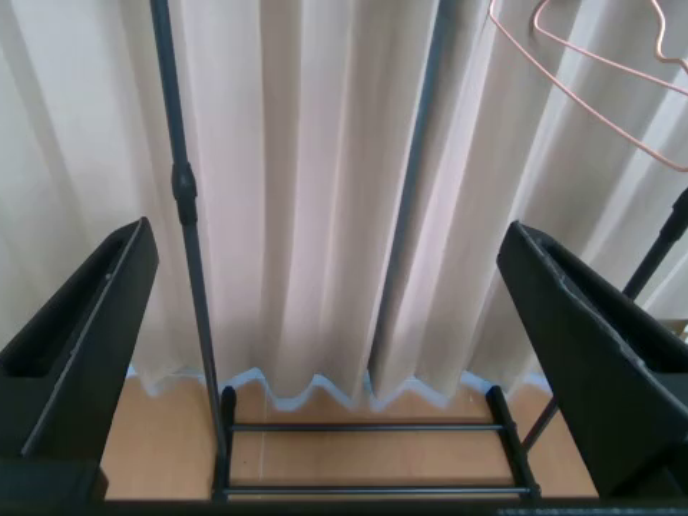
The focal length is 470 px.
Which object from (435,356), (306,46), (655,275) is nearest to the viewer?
(306,46)

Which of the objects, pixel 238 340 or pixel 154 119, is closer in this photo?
pixel 154 119

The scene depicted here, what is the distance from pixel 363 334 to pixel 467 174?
45.8cm

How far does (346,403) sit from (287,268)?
0.544m

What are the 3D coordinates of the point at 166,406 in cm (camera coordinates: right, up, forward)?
(-50.3, -42.2, 129.2)

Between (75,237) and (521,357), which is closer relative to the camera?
(75,237)

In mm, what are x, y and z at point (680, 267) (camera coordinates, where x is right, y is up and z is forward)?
(779, -22, 1169)

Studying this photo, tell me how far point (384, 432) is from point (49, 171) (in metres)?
1.031

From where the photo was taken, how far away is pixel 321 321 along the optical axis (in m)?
1.206

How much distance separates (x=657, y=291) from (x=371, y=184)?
736 mm

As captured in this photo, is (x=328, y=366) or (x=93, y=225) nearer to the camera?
(x=93, y=225)

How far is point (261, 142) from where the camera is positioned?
851mm

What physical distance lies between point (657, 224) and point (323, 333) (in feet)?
2.567

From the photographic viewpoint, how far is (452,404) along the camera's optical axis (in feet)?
4.526

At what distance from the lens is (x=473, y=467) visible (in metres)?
1.241

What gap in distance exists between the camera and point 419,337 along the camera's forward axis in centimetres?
124.5

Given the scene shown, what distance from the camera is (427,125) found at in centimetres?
81.8

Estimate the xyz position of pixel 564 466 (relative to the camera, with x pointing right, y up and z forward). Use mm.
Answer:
(566, -541, 1269)

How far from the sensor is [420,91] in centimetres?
76.1

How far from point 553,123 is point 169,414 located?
116.3 cm

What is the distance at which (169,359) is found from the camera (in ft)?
4.230

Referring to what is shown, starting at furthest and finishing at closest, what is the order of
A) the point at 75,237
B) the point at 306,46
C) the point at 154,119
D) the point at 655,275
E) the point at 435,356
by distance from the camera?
the point at 435,356
the point at 655,275
the point at 75,237
the point at 154,119
the point at 306,46

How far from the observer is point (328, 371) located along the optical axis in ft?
4.369
